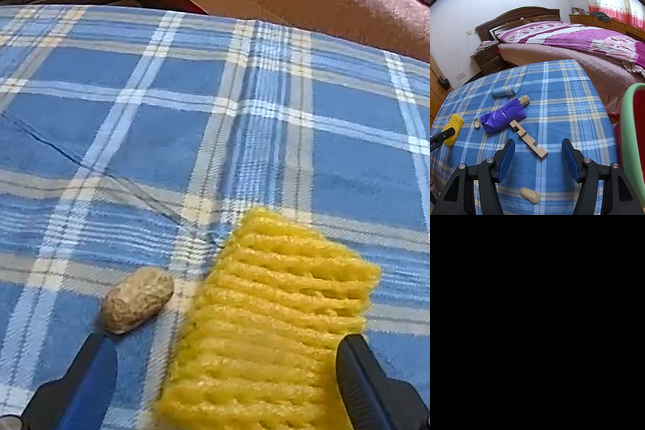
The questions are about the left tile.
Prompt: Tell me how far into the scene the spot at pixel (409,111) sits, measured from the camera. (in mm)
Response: The camera is 227mm from the spot at pixel (409,111).

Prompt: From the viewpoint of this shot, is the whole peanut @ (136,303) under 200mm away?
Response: Yep

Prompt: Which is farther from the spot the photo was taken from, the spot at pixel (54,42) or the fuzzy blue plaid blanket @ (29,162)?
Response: The farther one is the spot at pixel (54,42).

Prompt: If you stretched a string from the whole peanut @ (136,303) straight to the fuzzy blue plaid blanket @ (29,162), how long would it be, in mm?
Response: Close to 86mm.

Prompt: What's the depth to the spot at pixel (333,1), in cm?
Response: Somewhere near 74.9cm.

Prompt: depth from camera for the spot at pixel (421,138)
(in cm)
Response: The depth is 21.2cm.

